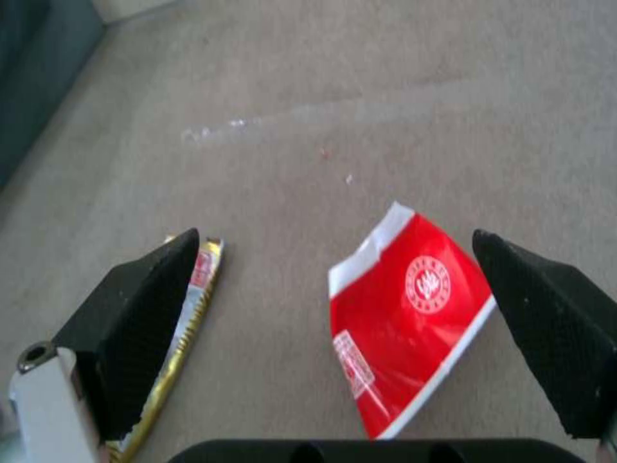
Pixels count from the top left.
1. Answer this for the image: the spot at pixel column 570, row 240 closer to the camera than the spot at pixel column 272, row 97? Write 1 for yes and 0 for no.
1
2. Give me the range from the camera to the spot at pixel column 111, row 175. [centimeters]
I'd estimate 48.6 centimetres.
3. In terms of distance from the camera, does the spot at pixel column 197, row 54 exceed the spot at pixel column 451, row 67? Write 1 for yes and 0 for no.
1
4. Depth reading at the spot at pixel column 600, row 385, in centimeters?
About 7.3 centimetres from the camera.
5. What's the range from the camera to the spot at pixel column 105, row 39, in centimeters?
It's roughly 77.3 centimetres from the lens.
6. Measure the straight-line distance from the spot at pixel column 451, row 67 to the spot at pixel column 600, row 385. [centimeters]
Just about 38.8 centimetres.
